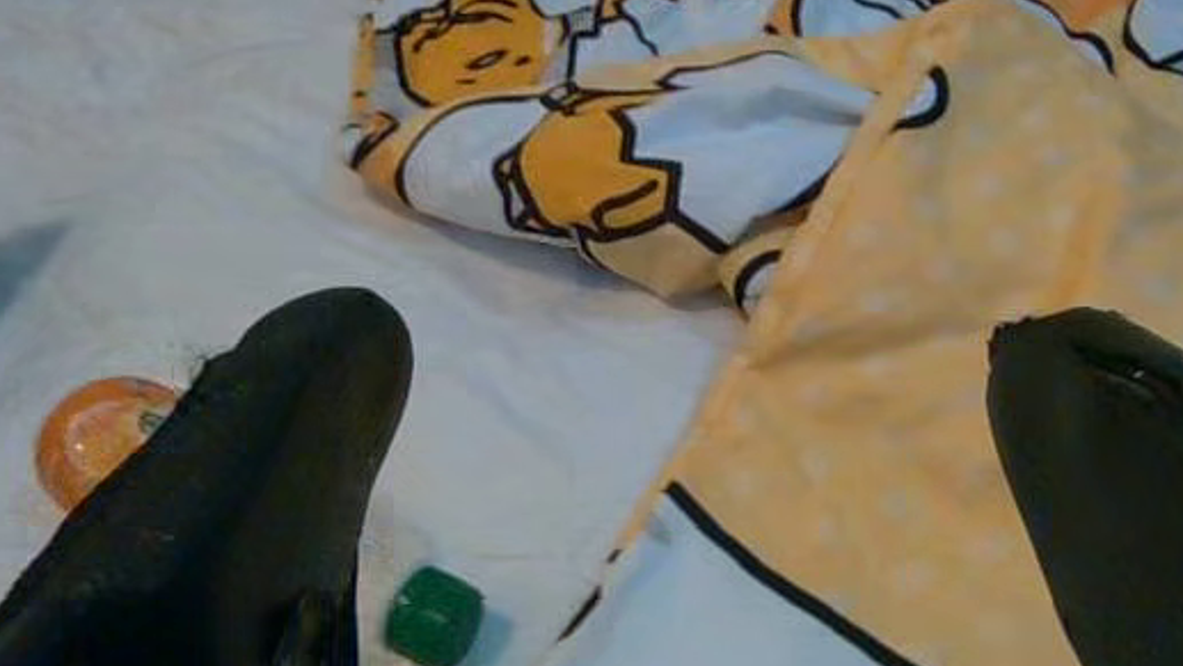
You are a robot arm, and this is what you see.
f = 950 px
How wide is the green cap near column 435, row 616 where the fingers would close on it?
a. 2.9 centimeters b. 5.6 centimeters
a.
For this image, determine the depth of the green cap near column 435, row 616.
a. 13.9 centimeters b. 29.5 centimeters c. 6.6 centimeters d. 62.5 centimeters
b.
